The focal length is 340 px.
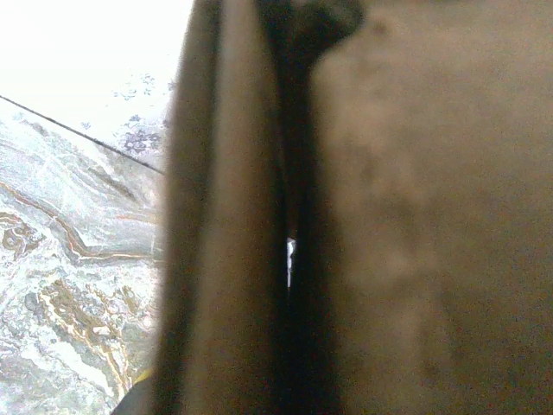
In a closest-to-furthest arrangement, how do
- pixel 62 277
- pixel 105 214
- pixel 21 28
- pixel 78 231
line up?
pixel 21 28 < pixel 62 277 < pixel 78 231 < pixel 105 214

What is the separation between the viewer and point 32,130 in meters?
0.330

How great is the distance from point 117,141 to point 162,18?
17.1cm

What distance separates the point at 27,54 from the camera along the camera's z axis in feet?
0.939

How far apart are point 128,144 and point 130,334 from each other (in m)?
0.215

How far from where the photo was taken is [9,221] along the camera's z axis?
286 mm

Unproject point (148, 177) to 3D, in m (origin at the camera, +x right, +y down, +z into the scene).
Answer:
(-0.170, -0.039, 0.434)

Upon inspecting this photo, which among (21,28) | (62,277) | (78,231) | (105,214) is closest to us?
(21,28)

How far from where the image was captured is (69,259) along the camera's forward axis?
0.316m

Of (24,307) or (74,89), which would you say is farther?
(74,89)

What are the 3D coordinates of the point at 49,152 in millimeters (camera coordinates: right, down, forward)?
(-232, -56, 337)

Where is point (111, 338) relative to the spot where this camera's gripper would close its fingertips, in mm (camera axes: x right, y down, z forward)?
(-165, 90, 230)

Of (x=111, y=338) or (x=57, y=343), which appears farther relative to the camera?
(x=111, y=338)

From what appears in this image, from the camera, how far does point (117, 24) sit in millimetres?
274

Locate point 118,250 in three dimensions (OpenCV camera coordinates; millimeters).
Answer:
(-174, 45, 363)

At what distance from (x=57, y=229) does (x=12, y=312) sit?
0.081 metres

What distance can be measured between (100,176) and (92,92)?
0.304 feet

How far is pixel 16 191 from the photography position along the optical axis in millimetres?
299

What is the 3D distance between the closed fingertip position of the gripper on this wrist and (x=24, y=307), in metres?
0.281

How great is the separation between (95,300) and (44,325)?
48 mm

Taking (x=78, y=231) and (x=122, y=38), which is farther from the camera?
(x=78, y=231)

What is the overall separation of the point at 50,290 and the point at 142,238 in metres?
0.114

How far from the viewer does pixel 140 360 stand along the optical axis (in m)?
0.339

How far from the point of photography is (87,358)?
29.9 cm

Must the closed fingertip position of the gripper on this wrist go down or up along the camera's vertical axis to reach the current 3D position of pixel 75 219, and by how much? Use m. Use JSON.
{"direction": "up", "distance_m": 0.024}

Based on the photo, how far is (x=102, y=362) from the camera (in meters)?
0.308
